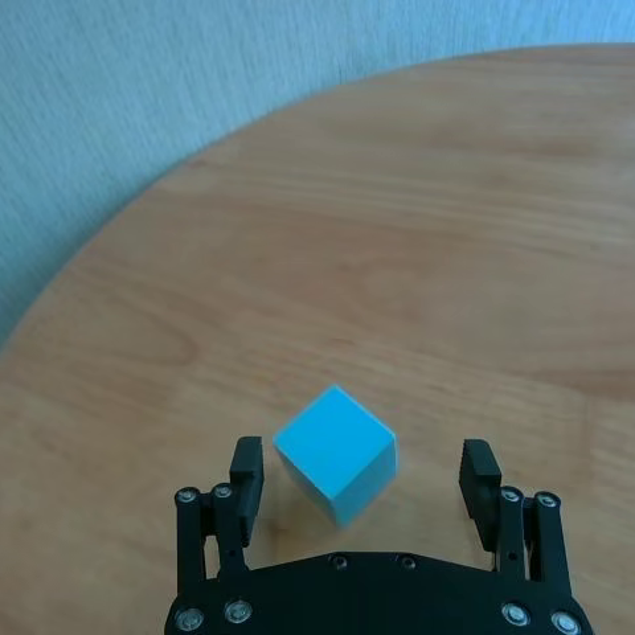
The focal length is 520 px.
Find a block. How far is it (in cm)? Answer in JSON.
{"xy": [338, 449], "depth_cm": 17.1}
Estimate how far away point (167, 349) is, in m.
0.25
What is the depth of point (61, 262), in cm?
34.1
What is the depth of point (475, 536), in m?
0.18
